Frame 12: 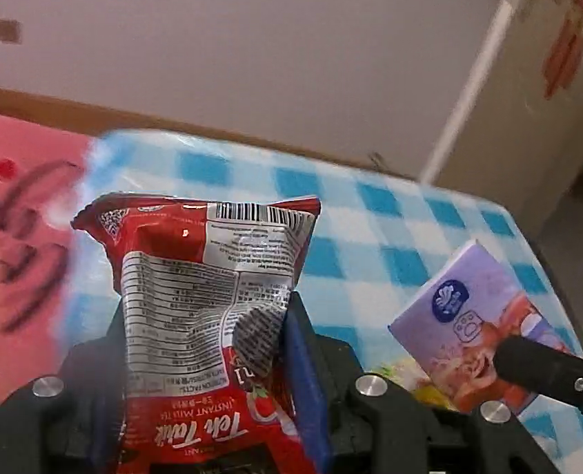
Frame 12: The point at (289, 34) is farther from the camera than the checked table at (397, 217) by eighty-two centimetres.
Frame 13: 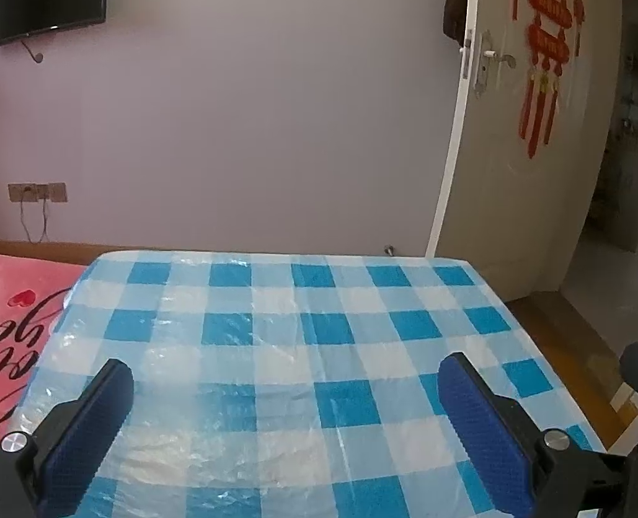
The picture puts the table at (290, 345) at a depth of forty-one centimetres.
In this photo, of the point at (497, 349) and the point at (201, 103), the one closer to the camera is the point at (497, 349).
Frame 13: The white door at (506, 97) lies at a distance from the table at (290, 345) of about one hundred thirteen centimetres.
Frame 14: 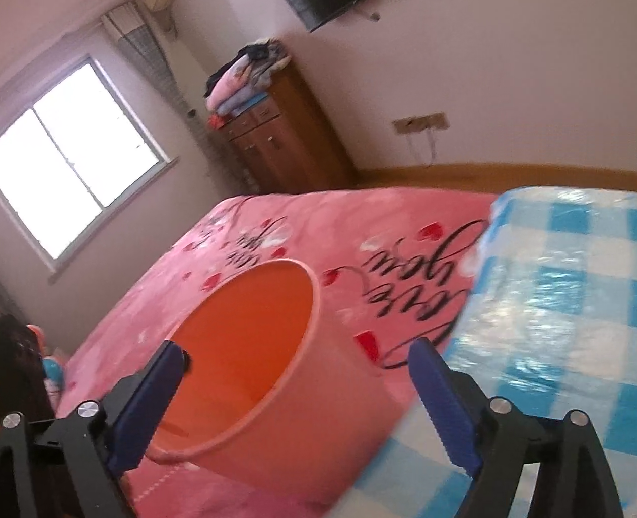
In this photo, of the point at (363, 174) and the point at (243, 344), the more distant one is the point at (363, 174).
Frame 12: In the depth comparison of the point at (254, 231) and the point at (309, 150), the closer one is the point at (254, 231).
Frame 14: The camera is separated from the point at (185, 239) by one hundred sixty-two centimetres.
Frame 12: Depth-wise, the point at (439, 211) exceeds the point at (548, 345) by forty-three centimetres.
